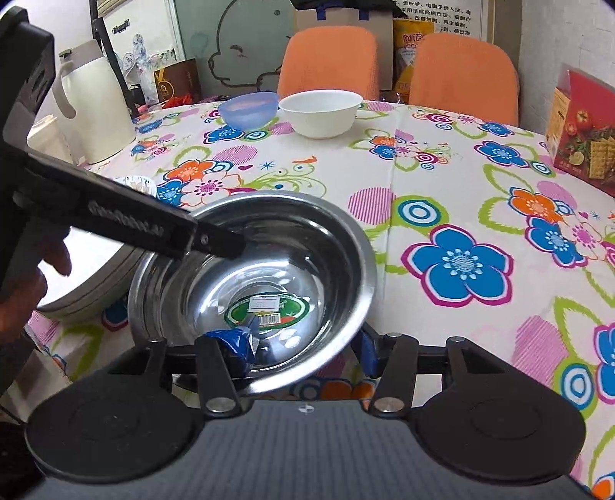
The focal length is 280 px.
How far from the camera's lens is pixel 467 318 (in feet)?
0.532

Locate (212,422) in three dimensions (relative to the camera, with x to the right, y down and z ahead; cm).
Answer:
(-2.0, 3.5, 5.0)

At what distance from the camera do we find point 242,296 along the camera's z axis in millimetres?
156

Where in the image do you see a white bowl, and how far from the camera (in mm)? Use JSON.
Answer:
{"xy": [321, 112], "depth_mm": 312}

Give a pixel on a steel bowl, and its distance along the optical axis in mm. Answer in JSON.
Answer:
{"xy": [269, 246], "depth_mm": 164}

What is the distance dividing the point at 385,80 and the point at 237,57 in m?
0.912

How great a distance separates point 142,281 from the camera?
5.25 inches

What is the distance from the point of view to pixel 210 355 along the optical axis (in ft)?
0.254

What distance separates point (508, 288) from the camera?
173 millimetres

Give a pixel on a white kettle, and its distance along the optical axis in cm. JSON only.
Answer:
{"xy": [90, 108], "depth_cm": 36.9}

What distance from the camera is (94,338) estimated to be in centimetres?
17.3

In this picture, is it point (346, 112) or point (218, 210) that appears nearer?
point (218, 210)

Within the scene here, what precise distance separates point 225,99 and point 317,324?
1.672 m

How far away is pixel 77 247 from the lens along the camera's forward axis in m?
0.244

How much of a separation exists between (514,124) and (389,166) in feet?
2.410

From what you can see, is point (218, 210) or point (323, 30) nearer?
point (218, 210)

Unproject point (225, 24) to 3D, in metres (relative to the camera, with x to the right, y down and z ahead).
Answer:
(-0.470, -1.293, 1.208)

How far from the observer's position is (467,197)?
9.89 inches

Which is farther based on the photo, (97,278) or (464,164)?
(464,164)

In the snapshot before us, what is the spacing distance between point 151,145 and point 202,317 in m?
0.438

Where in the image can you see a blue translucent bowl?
(248, 110)
